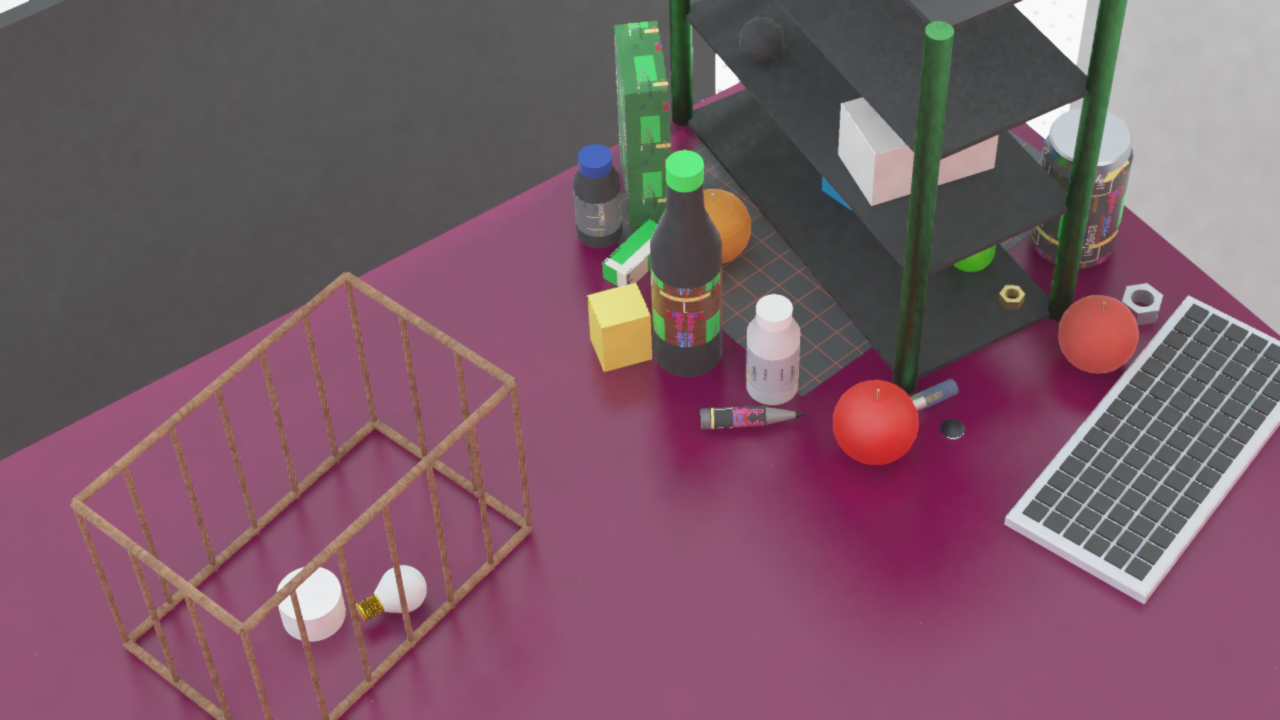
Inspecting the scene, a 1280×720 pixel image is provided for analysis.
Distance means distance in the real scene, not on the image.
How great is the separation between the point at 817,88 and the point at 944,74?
338 mm

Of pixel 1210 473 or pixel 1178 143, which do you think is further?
pixel 1178 143

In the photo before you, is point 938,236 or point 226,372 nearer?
point 226,372

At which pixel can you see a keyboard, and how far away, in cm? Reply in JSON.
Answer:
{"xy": [1158, 451], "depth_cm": 185.3}

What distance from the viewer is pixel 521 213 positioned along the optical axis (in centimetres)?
207.3

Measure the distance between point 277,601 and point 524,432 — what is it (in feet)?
1.271

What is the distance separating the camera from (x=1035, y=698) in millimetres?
1725

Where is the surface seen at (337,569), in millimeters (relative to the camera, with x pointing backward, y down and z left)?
(-1821, 171, 247)

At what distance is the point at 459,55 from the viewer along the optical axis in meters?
2.381

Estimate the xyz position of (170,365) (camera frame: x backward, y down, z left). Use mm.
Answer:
(-2422, 6, 509)

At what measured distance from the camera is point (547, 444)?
6.227 ft

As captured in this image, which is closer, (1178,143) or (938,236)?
(938,236)

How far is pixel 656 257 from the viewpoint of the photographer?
6.050 ft

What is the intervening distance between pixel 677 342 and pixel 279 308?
0.708 metres

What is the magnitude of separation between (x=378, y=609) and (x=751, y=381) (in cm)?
37.8

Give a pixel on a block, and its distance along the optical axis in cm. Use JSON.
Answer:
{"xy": [620, 327], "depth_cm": 190.9}

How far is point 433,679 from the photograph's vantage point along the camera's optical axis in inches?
68.94

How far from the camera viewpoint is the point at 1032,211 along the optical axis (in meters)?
1.866

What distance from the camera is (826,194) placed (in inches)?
81.52
